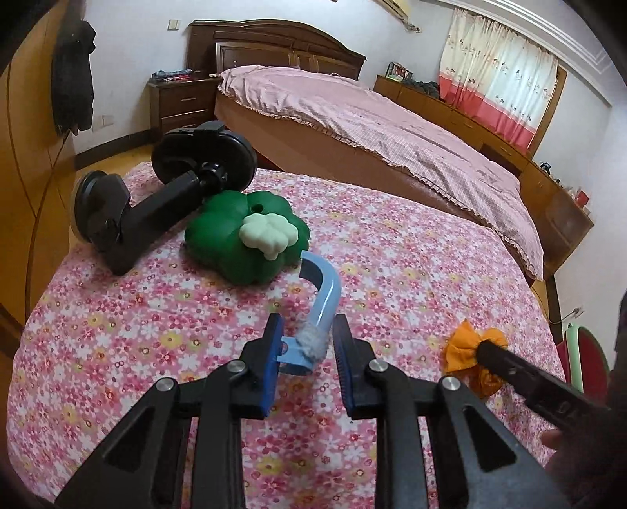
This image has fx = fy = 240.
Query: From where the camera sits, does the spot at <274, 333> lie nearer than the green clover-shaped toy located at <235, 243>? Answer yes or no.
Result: Yes
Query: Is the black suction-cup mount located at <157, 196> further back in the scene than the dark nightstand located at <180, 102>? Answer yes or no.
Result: No
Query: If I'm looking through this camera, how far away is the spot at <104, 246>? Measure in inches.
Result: Approximately 4.5 in.
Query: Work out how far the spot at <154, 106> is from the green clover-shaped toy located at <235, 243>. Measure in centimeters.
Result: I get 166.5 cm.
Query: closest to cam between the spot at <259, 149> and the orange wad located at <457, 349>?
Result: It's the orange wad located at <457, 349>.
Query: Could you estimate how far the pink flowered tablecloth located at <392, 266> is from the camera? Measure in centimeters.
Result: Roughly 20.7 cm.
